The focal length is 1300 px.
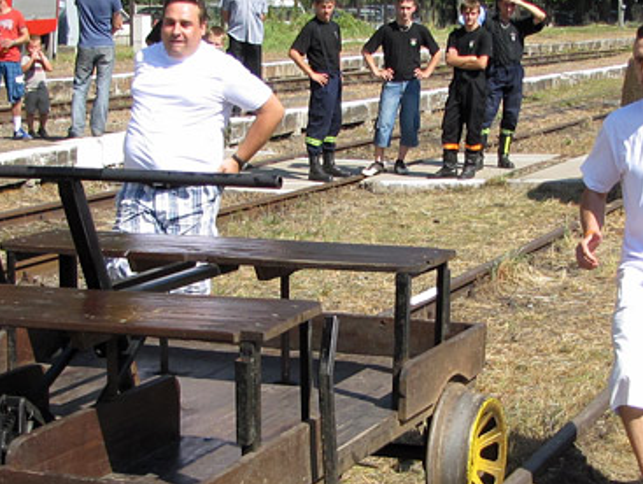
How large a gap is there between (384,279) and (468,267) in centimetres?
80

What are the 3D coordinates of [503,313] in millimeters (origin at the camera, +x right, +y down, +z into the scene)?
(1152, 448, 8156)

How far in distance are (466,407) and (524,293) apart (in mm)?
4214

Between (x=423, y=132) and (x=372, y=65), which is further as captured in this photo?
(x=423, y=132)

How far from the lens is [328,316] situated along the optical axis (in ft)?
14.9

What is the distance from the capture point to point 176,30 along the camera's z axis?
5581mm

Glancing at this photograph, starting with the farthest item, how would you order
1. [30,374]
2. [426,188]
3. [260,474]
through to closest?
1. [426,188]
2. [30,374]
3. [260,474]

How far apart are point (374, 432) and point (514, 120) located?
1077 cm

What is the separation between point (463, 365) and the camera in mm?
4803

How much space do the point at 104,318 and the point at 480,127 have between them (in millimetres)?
10568

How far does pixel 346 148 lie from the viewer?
16553 millimetres

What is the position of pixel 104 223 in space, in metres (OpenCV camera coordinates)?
(-1.94, -0.16, 11.67)

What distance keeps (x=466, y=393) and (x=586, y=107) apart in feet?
65.2

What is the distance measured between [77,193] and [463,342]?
1566 millimetres

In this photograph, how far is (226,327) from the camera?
11.1 feet

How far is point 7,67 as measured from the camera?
15977 mm

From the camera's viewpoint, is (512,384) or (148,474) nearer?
(148,474)

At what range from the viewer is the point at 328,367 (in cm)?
380

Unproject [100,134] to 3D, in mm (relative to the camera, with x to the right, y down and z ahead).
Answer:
(-2703, -1317, 16073)

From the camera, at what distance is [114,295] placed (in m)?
3.90

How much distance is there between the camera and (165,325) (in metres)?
3.43

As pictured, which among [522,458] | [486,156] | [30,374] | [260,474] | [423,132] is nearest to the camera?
[260,474]

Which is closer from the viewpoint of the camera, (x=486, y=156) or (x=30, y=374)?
(x=30, y=374)
